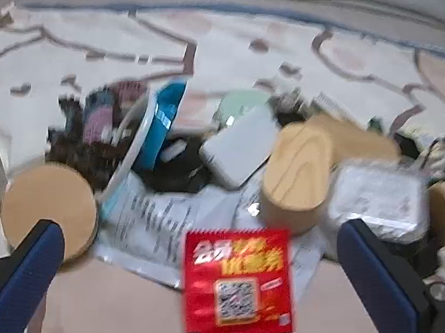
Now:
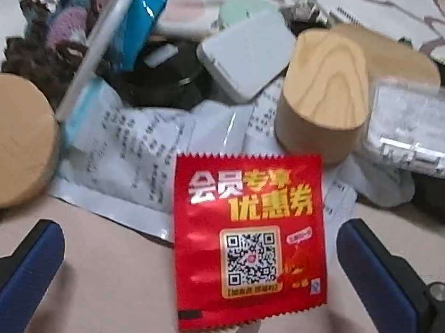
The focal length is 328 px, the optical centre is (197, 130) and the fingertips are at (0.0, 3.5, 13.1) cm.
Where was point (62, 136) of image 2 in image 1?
[100, 213]
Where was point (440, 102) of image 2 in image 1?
[396, 175]
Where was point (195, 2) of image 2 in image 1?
[199, 94]
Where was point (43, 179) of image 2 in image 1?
[87, 244]
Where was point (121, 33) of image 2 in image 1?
[145, 141]
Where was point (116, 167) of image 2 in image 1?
[142, 237]
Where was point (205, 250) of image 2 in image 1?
[205, 294]
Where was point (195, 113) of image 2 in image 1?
[199, 196]
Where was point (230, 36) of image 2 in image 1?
[226, 135]
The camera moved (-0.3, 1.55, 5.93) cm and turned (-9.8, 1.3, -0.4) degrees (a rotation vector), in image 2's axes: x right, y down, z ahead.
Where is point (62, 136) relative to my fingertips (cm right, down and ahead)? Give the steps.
In image 1: (100, 213)
Lens distortion: small
With the camera's turn undone = (100, 213) rotated by (9.8, -1.3, 0.4) degrees = (94, 155)
Shift in x = 94 - 62 = 32 px
Pixels from centre = 94 - 197 = -103 px
Depth = (focal length * move right - pixels from centre * move ahead) / shift = (328 * (-0.3) - (-103) * 5.93) / 32 = (-98.4 - (-610.79)) / 32 = 512.39 / 32 = 16.0 cm
Right of the camera ≈ -7.0 cm
Down from the camera ≈ 0.3 cm
Offset = (right, down, depth) - fingertips = (-7.0, 0.3, 16.0) - (0.0, 3.5, 13.1) = (-7.0, -3.2, 2.9) cm
If I closed now, would that point be between the fingertips? no
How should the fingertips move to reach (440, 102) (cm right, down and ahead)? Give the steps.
In image 1: (396, 175)
Lens distortion: too large to triangulate
Depth ≈ 15.0 cm
Right of the camera ≈ 14.0 cm
Down from the camera ≈ -1.6 cm
Offset = (right, down, depth) - fingertips = (14.0, -1.6, 15.0) - (0.0, 3.5, 13.1) = (14.0, -5.1, 1.9) cm
If I closed now, would that point be between the fingertips? no
